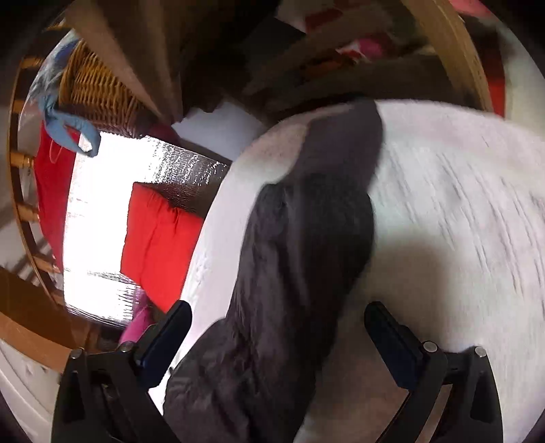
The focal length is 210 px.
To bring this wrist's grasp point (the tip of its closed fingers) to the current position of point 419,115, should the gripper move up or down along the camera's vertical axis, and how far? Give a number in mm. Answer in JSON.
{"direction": "up", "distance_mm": 123}

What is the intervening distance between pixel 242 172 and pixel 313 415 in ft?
1.236

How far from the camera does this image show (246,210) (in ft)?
0.999

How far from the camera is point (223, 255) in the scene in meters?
0.332

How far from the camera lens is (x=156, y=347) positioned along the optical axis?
71 millimetres

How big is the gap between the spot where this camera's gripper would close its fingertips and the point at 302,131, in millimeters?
203

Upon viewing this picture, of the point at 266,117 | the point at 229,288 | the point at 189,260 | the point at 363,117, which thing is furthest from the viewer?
the point at 266,117

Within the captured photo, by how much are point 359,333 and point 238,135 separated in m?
0.784

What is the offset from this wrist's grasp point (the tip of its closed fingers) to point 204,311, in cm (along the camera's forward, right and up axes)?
(21.1, -12.8, -9.2)

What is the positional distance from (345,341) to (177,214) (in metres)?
0.615

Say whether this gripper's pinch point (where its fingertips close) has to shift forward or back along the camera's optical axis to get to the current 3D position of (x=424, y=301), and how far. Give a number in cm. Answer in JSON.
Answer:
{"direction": "back", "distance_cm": 4.4}

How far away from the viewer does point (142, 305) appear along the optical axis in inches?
33.36

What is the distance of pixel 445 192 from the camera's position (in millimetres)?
78

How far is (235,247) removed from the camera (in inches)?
11.78

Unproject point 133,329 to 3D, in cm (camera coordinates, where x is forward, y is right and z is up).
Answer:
(62.2, -55.4, -35.3)

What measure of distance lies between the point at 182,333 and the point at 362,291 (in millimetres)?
110

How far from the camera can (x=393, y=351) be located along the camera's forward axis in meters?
0.073

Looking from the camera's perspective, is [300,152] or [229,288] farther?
[229,288]

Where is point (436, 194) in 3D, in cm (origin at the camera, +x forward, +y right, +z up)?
(8.3, 8.2, 2.3)

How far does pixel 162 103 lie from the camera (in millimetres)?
312

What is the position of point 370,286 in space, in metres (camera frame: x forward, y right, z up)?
(0.118, 0.058, -0.029)

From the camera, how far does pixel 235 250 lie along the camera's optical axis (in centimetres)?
29.6

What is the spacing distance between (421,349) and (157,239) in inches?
28.08

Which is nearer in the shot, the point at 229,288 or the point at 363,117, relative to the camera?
the point at 363,117

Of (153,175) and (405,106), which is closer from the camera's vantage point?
(405,106)

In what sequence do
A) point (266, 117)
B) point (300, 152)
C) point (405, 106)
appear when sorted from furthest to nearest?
point (266, 117), point (300, 152), point (405, 106)

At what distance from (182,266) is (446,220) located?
63.4 centimetres
